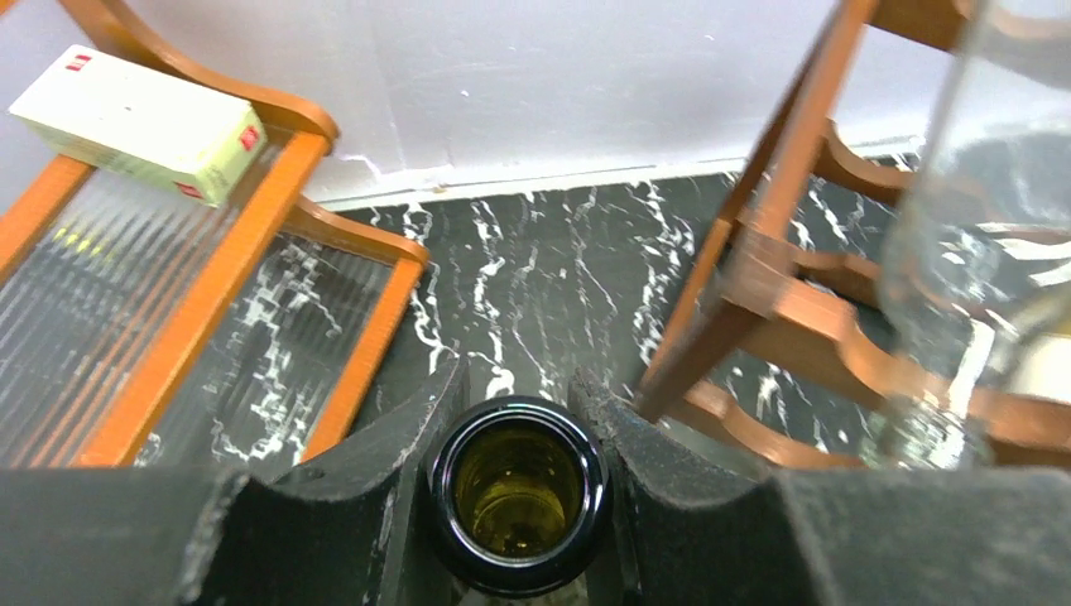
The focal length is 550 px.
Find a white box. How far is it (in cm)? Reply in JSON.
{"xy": [128, 119], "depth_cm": 29.3}
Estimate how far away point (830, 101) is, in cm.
22.9
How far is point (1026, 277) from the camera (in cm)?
16.2
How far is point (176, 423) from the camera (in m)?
0.413
